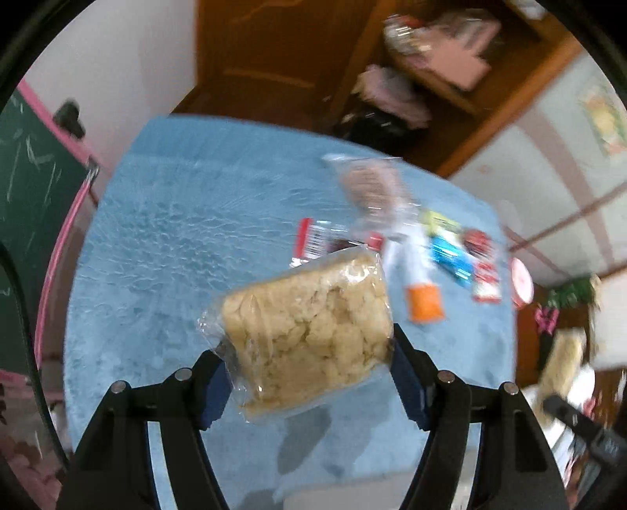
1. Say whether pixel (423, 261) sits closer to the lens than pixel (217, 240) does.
No.
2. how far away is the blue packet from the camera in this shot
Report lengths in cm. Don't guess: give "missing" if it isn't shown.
28.2cm.
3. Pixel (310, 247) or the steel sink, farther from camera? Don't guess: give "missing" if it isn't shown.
missing
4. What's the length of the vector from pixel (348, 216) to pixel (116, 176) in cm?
29.5cm.
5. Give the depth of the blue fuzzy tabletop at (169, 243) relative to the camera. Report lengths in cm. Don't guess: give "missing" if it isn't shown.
21.0cm.
